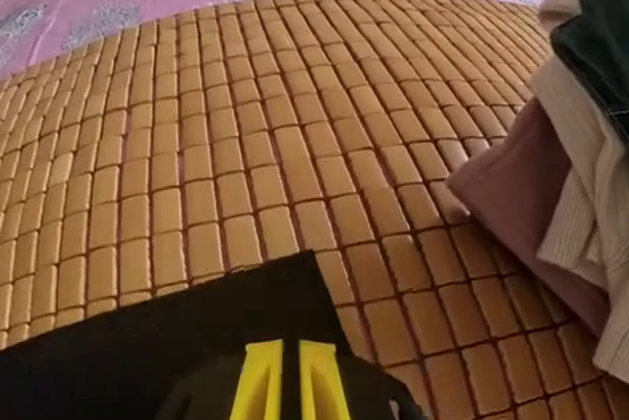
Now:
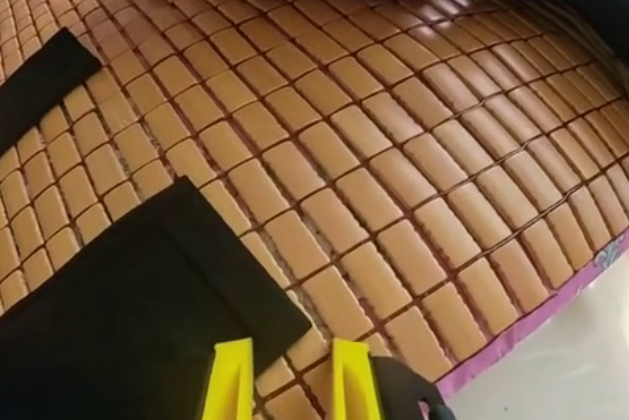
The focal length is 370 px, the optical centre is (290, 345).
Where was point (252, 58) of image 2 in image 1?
out of view
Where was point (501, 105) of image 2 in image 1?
out of view
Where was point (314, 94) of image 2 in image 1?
out of view
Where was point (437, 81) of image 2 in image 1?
out of view
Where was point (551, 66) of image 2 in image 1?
out of view
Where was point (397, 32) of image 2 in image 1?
out of view
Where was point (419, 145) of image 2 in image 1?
out of view
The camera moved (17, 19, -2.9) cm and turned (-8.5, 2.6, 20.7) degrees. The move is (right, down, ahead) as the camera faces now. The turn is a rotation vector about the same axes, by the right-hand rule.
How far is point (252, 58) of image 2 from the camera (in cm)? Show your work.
Same point in image 1: out of view, so can't triangulate
Depth ≈ 18.2 cm
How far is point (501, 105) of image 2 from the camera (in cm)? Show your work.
Same point in image 1: out of view, so can't triangulate
Depth ≈ 16.3 cm
